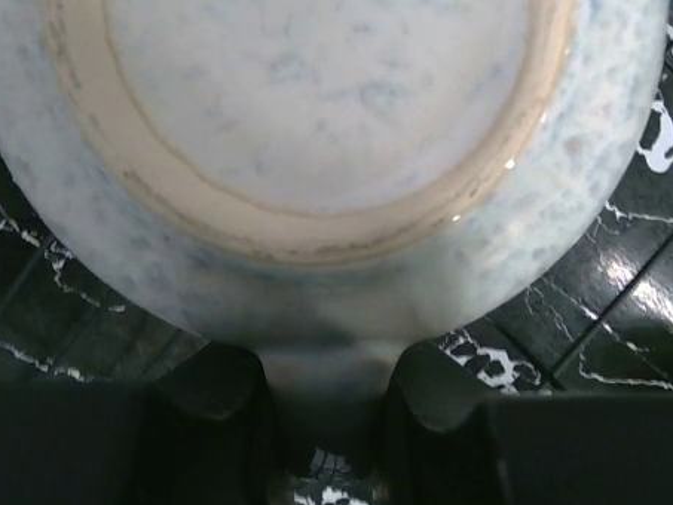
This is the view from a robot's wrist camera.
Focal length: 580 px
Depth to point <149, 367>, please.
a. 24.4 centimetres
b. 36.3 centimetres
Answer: a
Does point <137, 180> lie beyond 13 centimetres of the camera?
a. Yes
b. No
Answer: b
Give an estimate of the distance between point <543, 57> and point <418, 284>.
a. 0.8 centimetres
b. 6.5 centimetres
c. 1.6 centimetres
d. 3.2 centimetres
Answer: d
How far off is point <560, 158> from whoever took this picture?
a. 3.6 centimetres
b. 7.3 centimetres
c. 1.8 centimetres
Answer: b
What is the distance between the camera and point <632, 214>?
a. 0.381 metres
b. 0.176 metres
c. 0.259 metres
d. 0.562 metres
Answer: c
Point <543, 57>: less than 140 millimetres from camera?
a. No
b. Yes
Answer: b
